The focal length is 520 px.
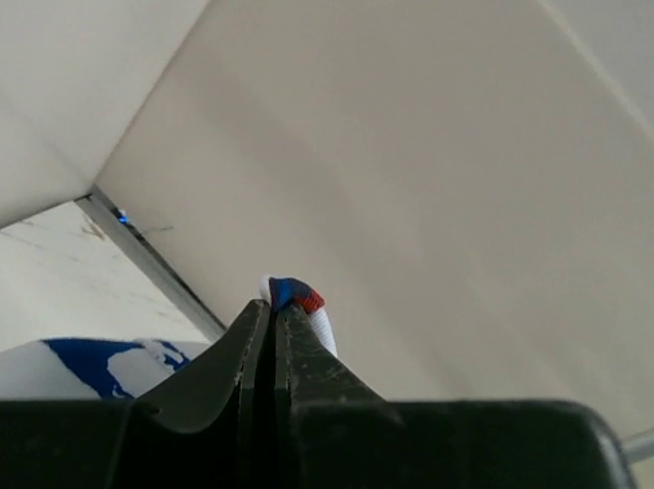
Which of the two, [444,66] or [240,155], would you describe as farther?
[240,155]

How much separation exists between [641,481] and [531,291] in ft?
0.98

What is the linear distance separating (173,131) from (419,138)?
0.32 meters

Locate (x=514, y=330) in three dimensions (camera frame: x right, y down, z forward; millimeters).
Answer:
(228, 105, 650)

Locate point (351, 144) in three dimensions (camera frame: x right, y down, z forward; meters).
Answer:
(0.027, -0.115, 0.613)

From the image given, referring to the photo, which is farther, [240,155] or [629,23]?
[240,155]

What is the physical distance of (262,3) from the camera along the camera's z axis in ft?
1.88

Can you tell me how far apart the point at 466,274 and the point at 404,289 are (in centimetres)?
7.8

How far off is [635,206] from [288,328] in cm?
55.1

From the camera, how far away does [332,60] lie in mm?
579

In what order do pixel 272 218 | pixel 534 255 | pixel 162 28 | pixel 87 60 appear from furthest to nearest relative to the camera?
pixel 272 218 > pixel 534 255 > pixel 162 28 > pixel 87 60

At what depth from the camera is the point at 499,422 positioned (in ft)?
0.11

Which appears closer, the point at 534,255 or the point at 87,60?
the point at 87,60

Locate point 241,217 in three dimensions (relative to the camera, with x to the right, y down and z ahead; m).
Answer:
(-0.115, -0.037, 0.697)

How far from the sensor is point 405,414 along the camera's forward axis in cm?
3.4

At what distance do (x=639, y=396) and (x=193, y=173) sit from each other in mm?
617

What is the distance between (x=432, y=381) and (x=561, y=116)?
1.209 feet

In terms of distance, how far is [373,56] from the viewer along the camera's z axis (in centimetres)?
56.6

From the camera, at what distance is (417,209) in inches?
24.49

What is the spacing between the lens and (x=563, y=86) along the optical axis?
1.728 feet

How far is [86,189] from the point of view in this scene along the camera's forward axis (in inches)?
28.89

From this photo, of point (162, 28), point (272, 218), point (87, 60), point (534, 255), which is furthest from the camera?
point (272, 218)

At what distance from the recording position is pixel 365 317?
0.70 m
